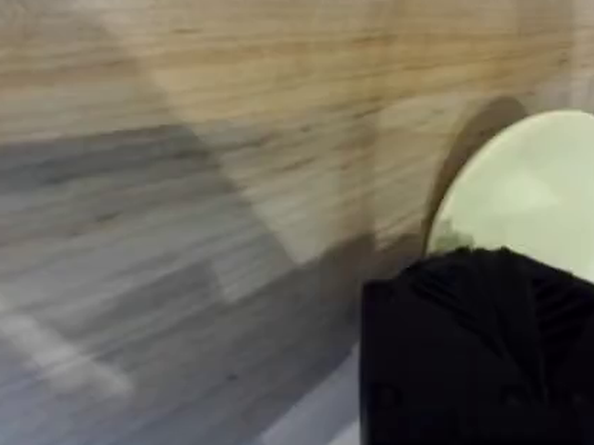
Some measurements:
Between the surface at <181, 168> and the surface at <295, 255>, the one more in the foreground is the surface at <181, 168>.
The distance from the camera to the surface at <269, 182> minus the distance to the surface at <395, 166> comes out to -3.6cm.
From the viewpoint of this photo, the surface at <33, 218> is 9.9cm away.
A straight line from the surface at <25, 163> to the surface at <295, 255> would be 7.2cm long.
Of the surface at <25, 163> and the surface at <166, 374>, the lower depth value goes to the surface at <25, 163>.
